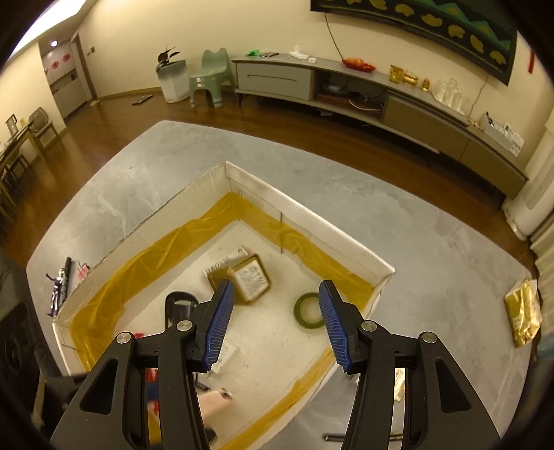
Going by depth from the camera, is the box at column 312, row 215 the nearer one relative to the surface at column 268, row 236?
yes
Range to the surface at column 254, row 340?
23.7 cm
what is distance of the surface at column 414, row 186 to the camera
102.8 cm
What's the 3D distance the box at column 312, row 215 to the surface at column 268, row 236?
10.4 cm
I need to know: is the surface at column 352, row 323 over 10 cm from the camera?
no
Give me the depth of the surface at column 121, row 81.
224.1 cm
